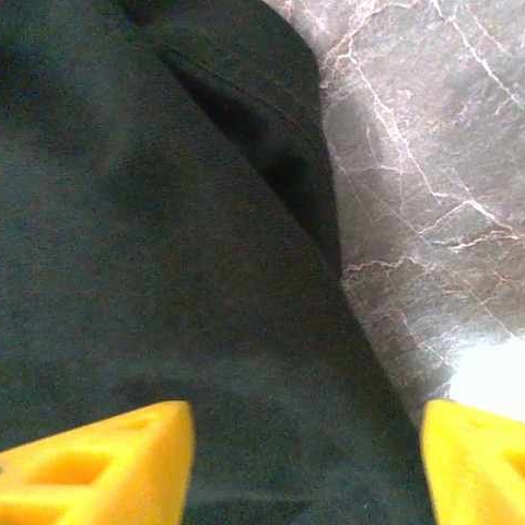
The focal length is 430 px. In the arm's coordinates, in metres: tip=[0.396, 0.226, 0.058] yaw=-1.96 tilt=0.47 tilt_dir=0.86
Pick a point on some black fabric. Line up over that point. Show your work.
Black fabric: pixel (147, 257)
Where the gripper would land: (349, 362)
Offset right in the picture ≈ -0.060 m
Offset up in the picture ≈ 0.025 m
Picture right, in the arm's axes = (cos(yaw), sin(yaw)) = (cos(-1.96), sin(-1.96)) = (-0.379, -0.925)
Picture up, in the arm's axes = (-sin(yaw), cos(yaw)) = (0.925, -0.379)
Move = offset right * picture right + offset up * picture up = -0.060 * (-0.379, -0.925) + 0.025 * (0.925, -0.379) = (0.046, 0.046) m
Target = tip + move = (0.396, 0.226) + (0.046, 0.046) = (0.442, 0.272) m
Length of the move = sqrt(0.046^2 + 0.046^2) = 0.065 m
Already lined up (within 0.02 m)? 0.065 >= 0.02, so no
